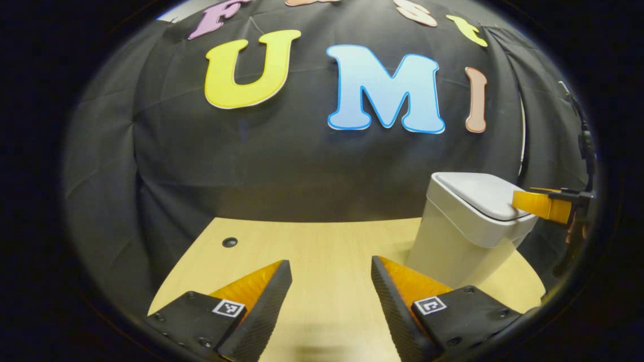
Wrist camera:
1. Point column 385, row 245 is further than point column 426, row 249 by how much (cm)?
Roughly 20.6 centimetres.
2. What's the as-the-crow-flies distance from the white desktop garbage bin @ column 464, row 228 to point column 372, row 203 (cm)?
Roughly 40.6 centimetres.
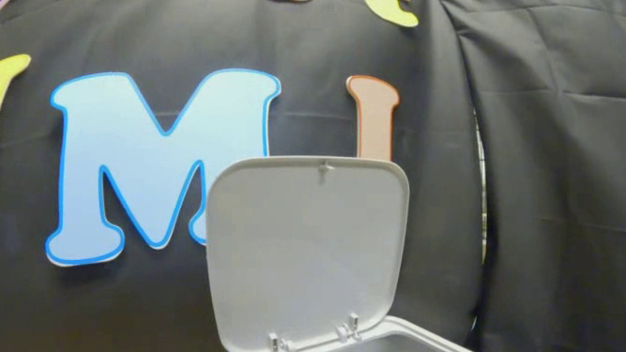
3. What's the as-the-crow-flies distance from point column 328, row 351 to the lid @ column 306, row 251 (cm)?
Roughly 11.6 centimetres.
